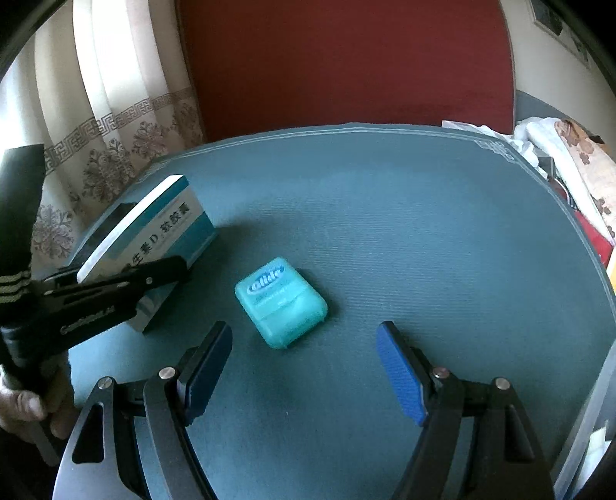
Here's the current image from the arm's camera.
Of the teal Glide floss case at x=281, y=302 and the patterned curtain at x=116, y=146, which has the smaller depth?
the teal Glide floss case
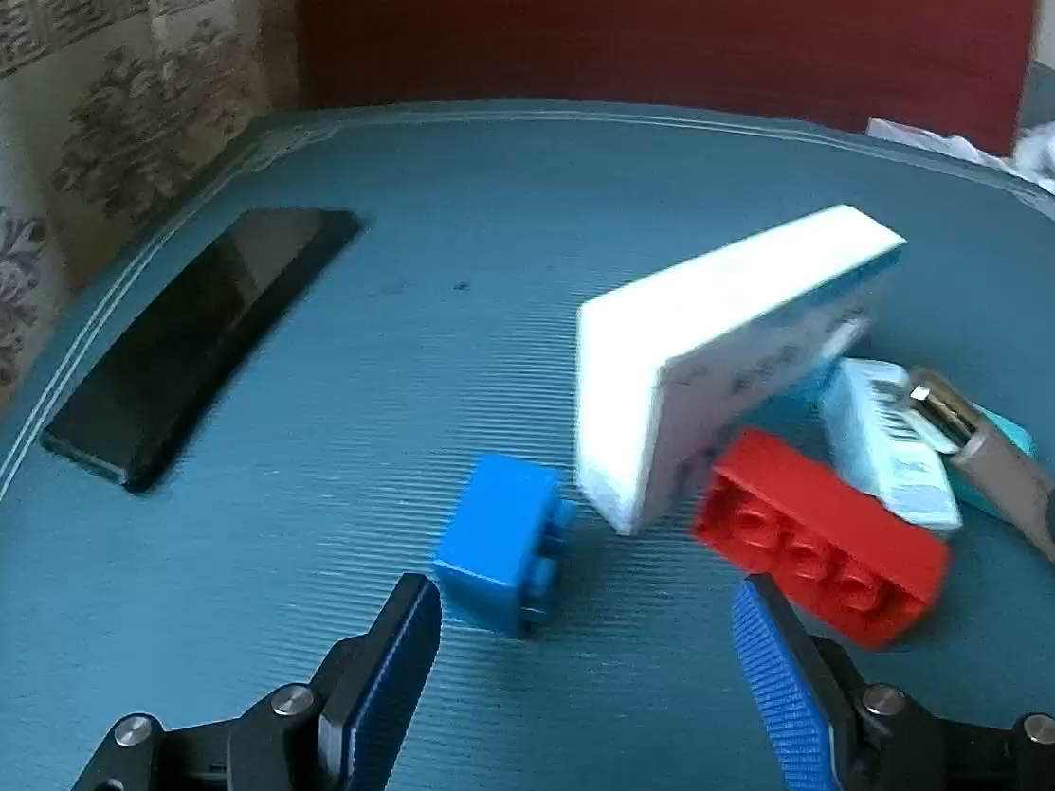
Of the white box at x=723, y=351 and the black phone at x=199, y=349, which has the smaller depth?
the white box
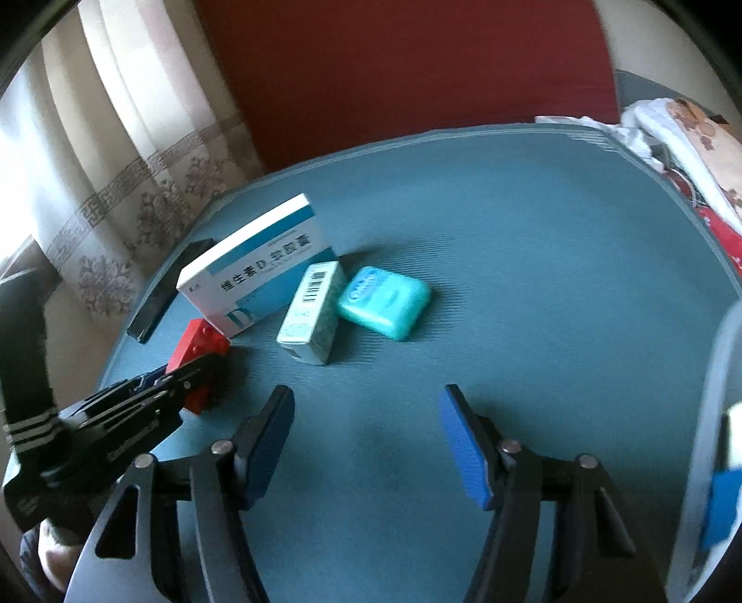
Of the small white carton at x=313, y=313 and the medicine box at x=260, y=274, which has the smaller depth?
the small white carton
